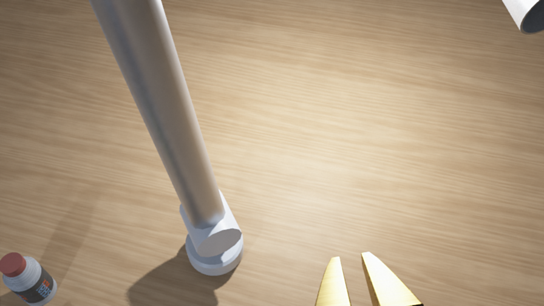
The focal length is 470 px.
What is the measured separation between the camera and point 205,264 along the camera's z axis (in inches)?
27.24

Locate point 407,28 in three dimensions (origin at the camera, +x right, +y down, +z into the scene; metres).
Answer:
(0.308, -0.283, 1.071)

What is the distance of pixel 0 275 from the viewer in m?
0.717

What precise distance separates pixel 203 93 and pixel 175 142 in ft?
1.609

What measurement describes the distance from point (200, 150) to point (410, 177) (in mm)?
453

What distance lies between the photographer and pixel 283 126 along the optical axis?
89.6 cm

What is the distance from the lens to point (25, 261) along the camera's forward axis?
633 millimetres

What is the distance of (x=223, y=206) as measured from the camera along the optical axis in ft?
2.073

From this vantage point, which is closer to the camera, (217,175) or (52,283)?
(52,283)

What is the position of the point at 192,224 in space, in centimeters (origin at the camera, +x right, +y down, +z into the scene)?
(-10.8, 9.6, 63.6)

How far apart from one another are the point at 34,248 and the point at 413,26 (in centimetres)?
88.6

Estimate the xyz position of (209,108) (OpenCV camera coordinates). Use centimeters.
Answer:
(-12.3, -8.6, 92.2)

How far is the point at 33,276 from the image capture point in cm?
63.9

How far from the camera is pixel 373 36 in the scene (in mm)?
1054

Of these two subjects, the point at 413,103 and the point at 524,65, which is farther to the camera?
the point at 524,65

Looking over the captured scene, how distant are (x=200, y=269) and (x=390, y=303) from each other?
465 millimetres

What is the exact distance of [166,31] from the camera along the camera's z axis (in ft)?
1.250

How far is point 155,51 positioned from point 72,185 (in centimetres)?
52.1

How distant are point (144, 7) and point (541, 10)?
507 mm

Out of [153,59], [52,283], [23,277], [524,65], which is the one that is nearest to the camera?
[153,59]

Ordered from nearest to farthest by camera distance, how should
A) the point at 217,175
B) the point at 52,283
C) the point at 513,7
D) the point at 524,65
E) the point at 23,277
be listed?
the point at 513,7 → the point at 23,277 → the point at 52,283 → the point at 217,175 → the point at 524,65

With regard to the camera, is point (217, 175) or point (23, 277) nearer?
point (23, 277)

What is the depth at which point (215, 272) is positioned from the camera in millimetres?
705
